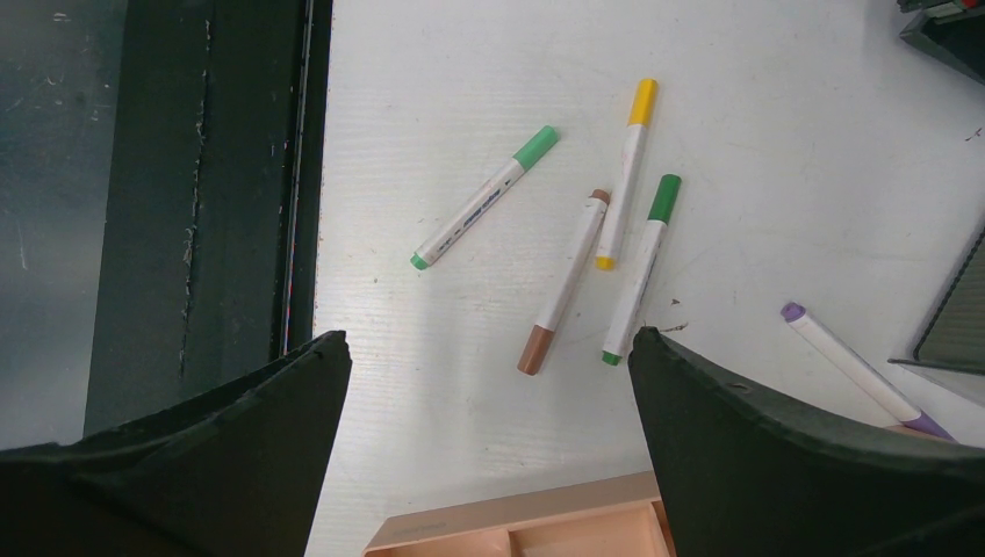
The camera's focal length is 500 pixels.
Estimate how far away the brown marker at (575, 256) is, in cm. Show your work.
Real size ~ 12.2 cm
Edges: (527, 372), (603, 190)
Size in pixels = sqrt((603 - 527)**2 + (372 - 190)**2) = 197 px
Distance from the camera = focal length * real size / size in pixels = 500 * 12.2 / 197 = 31.0 cm
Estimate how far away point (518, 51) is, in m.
0.33
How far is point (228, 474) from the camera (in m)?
0.08
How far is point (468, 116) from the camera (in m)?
0.33
